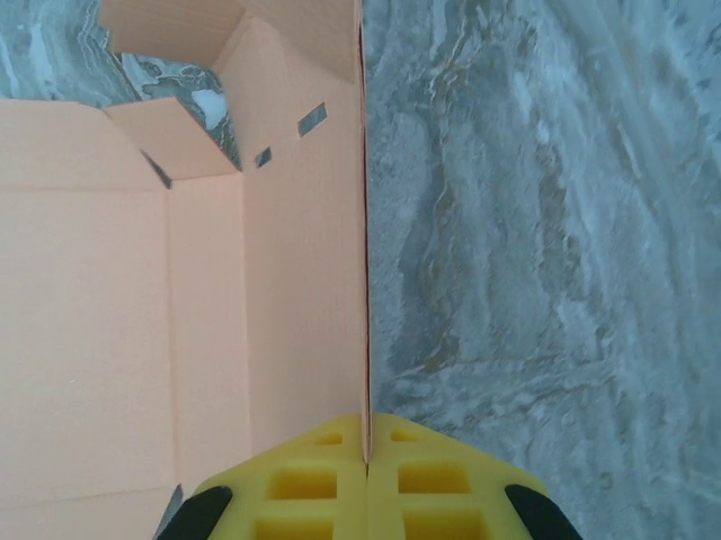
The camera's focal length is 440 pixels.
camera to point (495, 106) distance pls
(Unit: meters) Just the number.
0.312
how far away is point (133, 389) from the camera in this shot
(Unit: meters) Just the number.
0.201
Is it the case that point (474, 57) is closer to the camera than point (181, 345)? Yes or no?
no
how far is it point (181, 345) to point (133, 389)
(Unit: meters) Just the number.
0.028
